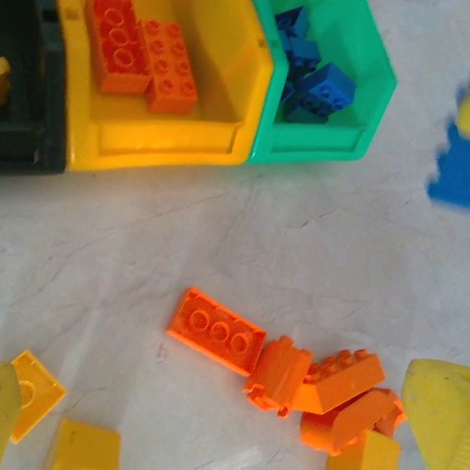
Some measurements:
how much to move the arm left or right and up or down so it lines up with the yellow-orange bin at pixel (113,132)
Report lengths in centimetres.
=> Left 5.2 cm and up 3.1 cm
How much do the fingers need to go left or right to get in line with the orange brick at pixel (342,377), in centimetres?
=> Right 9.0 cm
Sideways, where's the blue brick at pixel (328,83) compared to the fingertips, in centimetres?
=> Right 9.2 cm
State the distance between the gripper fingertips and the long orange lego at pixel (203,323). Report lengths in centimetres.
=> 15.4 cm
Vertically, in the tool's frame, how far is it from the tool tip's line to the blue brick at pixel (328,83), in centimetres?
=> Up 4.9 cm
